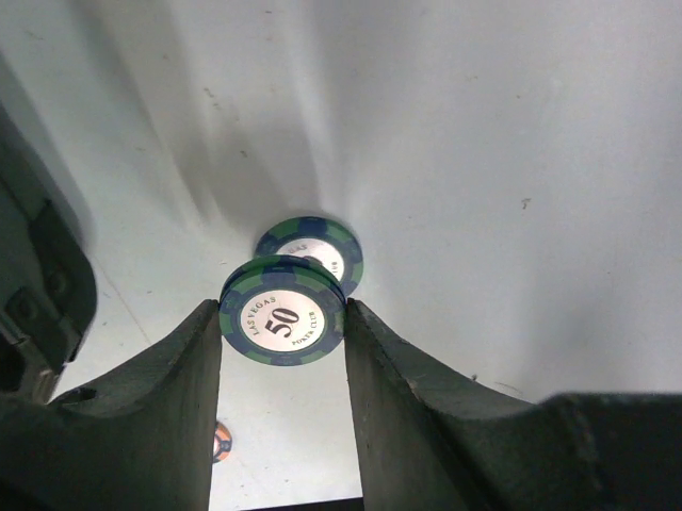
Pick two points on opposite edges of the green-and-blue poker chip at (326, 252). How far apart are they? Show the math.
Actual size ≈ 3.6 cm
Edges: (271, 228), (363, 268)
Size in pixels = √((363 - 271)² + (268 - 228)²) = 100 px
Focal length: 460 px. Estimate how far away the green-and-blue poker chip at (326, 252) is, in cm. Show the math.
Distance = focal length × actual size / size in pixels = 460 × 3.6 / 100 = 16.6 cm
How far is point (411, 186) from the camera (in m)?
0.149
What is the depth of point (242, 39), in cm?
12.6
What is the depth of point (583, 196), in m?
0.149
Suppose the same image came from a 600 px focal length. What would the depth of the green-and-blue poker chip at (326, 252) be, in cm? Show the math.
Distance = focal length × actual size / size in pixels = 600 × 3.6 / 100 = 21.6 cm
